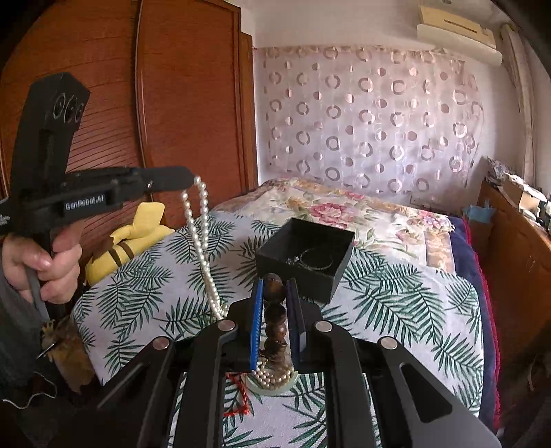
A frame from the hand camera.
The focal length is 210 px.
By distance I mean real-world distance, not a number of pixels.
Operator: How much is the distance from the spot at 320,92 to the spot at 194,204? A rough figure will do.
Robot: Approx. 160 cm
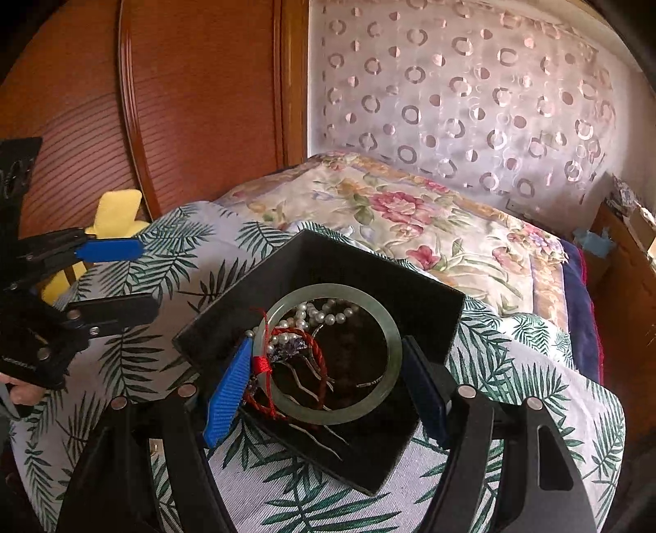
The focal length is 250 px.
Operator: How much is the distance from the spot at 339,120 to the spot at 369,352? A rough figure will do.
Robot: Approx. 209 cm
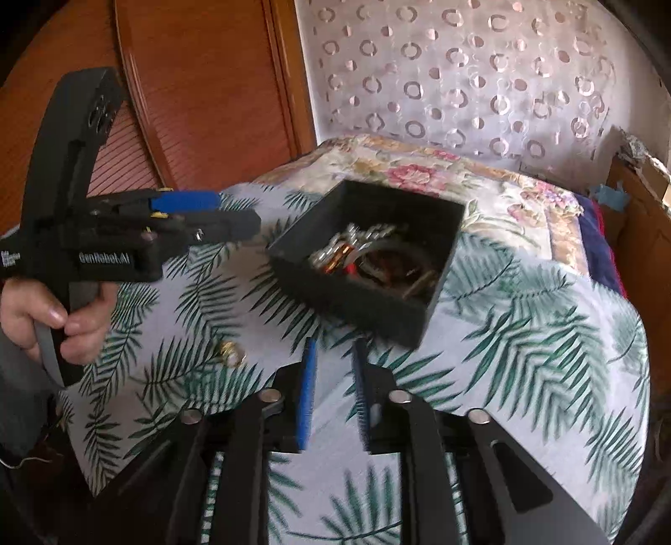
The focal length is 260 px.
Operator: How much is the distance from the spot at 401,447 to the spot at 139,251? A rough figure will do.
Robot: Approx. 12 cm
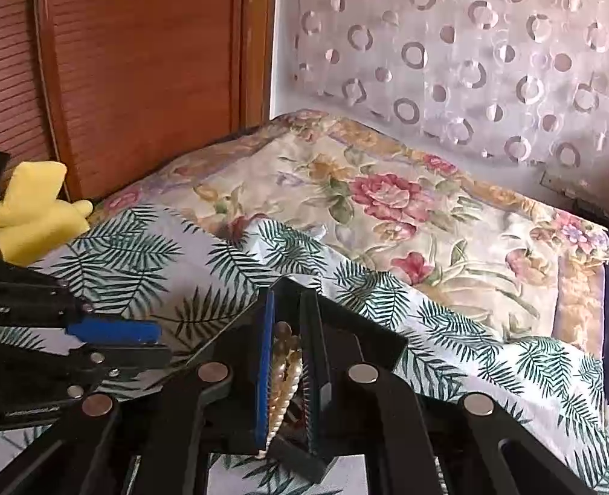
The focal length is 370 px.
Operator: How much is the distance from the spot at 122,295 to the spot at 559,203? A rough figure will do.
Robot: Approx. 205 cm
